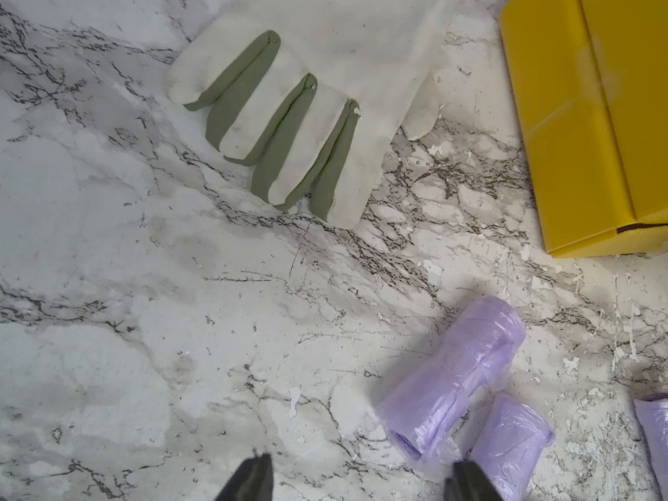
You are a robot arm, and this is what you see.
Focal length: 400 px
In the camera's view, should the gripper head right or left to get from the purple rolls to the pale glove?
=> left
If the purple rolls were turned to face the pale glove, would it be facing to the right or left in the photo?
=> left
If this photo were flipped upside down, would the purple rolls appear below the pale glove?
=> no
